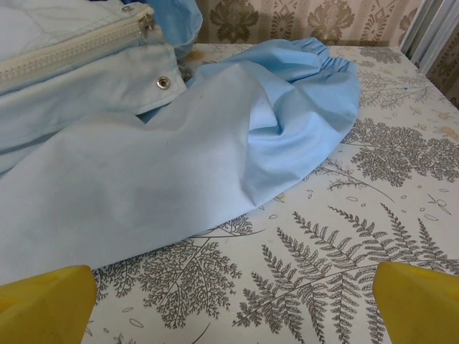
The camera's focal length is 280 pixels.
hmm, the metal zipper slider... left of my hand or right?
[A] right [B] left

[B] left

Please estimate the fingertips' distance from the snap button at (163, 82).
[A] 35.0 cm [B] 10.3 cm [C] 19.0 cm [D] 64.3 cm

[C] 19.0 cm

In a straight line, how far is the zipper strip from the fingertips?
[A] 2.6 cm [B] 18.4 cm [C] 9.6 cm [D] 5.0 cm

[B] 18.4 cm

How much higher or lower than the tool line is the metal zipper slider, as seen by the wrist camera?
[A] 8.6 cm up [B] 8.6 cm down

[A] 8.6 cm up

